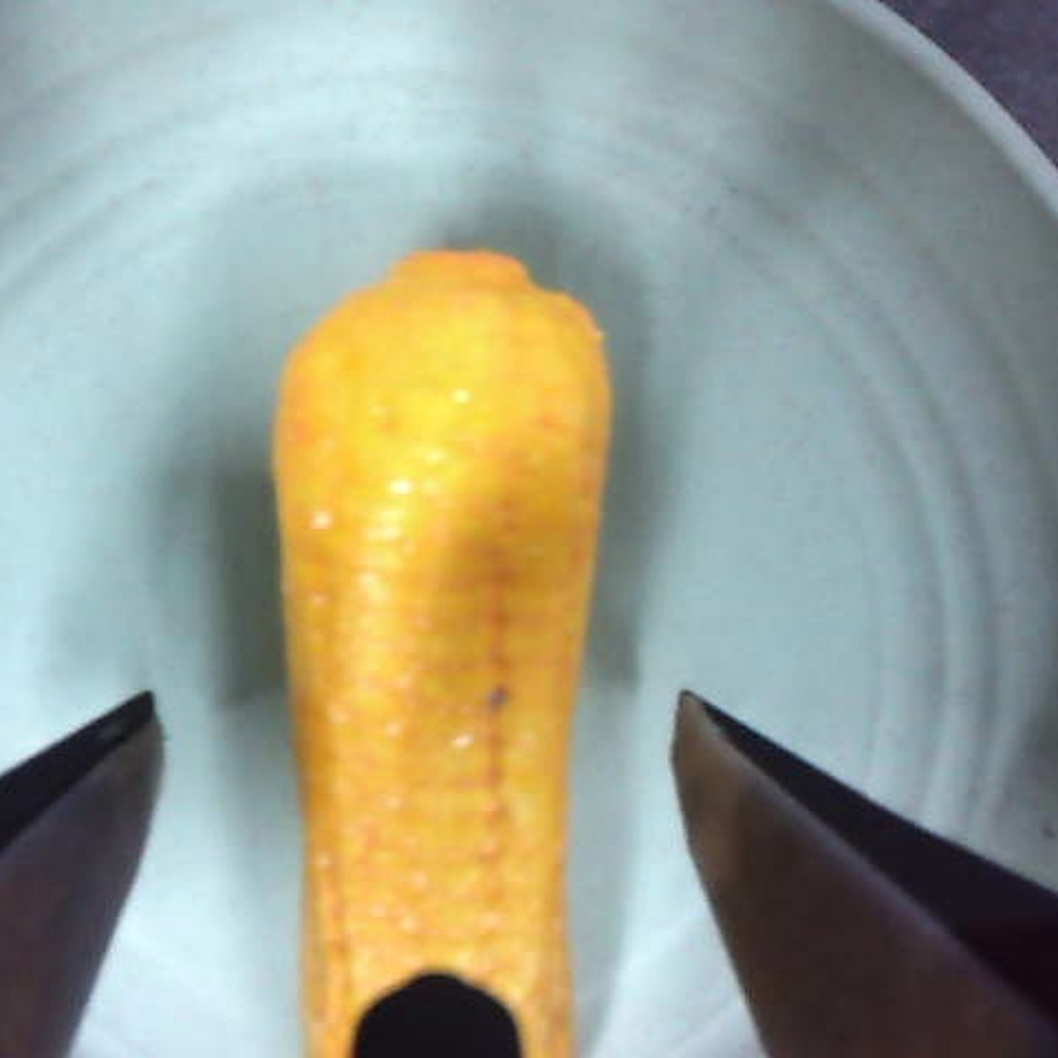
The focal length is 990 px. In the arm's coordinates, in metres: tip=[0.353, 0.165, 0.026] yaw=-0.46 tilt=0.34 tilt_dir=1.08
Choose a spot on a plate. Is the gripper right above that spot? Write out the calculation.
Plate: pixel (18, 265)
Going straight down, the gripper lands at: (420, 718)
Offset right in the image ≈ -0.056 m
Offset up in the image ≈ 0.061 m
Image right, in the arm's axes = (cos(yaw), sin(yaw)) = (cos(-0.46), sin(-0.46)) = (0.896, -0.444)
Image up, in the arm's axes = (-sin(yaw), cos(yaw)) = (0.444, 0.896)
Move = offset right × image right + offset up × image up = -0.056 × (0.896, -0.444) + 0.061 × (0.444, 0.896) = (-0.023, 0.080) m
Goal = tip + move = (0.353, 0.165) + (-0.023, 0.080) = (0.330, 0.245) m
Distance to move = √((-0.023)² + 0.080²) = 0.083 m
Lined up (within 0.02 m)? 0.083 ≥ 0.02, so no
